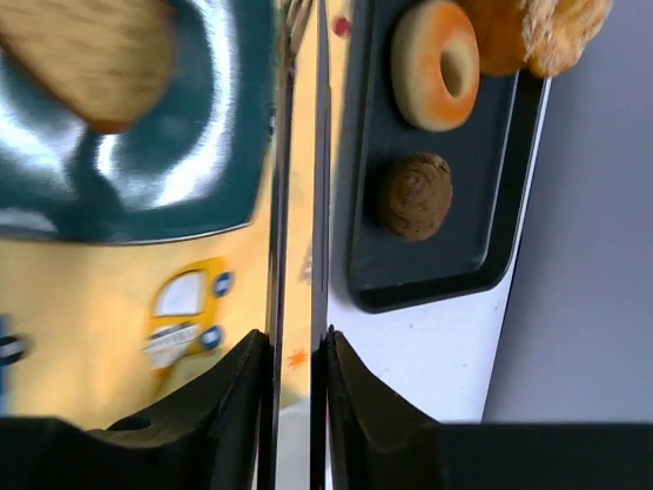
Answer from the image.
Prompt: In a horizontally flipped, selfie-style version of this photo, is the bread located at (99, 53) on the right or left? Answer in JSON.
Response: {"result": "right"}

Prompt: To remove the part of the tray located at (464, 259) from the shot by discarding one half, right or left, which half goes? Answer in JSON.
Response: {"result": "right"}

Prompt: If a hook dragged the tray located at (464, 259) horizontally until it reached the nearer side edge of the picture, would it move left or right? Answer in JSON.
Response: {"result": "right"}

